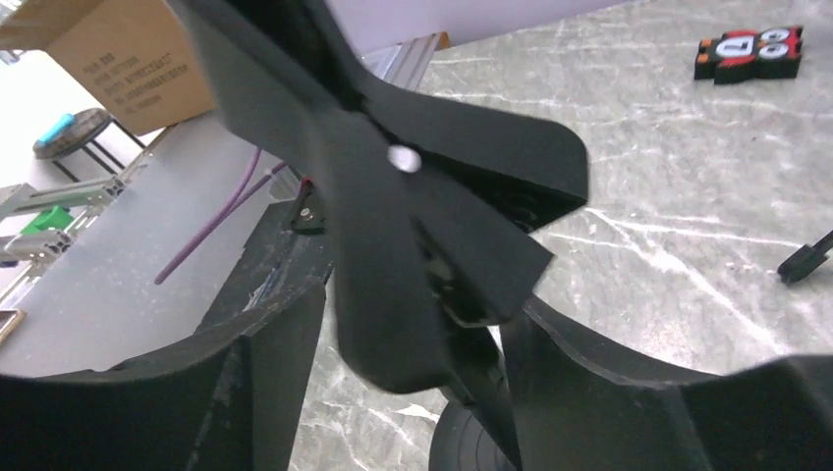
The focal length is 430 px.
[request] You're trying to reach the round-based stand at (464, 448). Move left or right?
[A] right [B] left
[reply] A
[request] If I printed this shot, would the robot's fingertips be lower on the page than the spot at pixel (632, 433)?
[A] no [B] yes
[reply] A
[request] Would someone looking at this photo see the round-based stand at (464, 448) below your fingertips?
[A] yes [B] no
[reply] A
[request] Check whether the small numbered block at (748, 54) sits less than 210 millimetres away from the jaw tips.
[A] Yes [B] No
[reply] B
